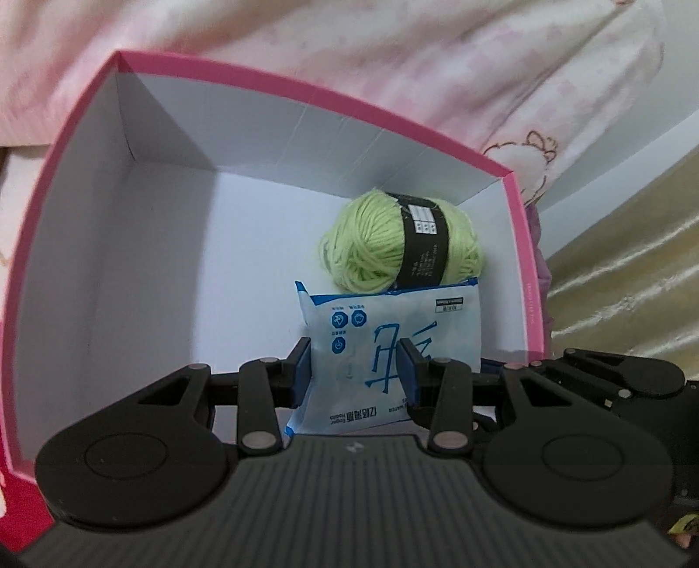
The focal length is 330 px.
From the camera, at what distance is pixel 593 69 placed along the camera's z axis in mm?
176

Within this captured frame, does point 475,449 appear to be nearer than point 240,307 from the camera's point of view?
Yes

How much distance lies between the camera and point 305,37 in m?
0.137

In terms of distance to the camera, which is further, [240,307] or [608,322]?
[608,322]

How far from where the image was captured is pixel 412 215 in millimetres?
208

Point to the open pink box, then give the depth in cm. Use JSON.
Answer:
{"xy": [306, 93], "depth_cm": 16.3}

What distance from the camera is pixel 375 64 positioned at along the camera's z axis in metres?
0.160

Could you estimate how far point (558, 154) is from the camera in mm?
252

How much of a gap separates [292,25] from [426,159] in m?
0.132

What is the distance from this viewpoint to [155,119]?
0.518ft

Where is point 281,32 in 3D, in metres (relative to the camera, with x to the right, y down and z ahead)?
(-0.036, -0.125, 0.131)

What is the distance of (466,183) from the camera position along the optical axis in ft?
0.807

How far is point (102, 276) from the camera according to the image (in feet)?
0.573

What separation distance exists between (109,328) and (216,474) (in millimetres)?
181

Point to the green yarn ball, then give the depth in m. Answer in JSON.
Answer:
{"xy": [393, 245], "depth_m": 0.202}

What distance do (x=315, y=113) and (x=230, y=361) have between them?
168 mm

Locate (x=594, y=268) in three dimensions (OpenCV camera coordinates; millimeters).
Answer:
(478, -15, 515)

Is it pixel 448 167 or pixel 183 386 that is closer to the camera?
pixel 183 386

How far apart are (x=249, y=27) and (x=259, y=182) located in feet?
0.413
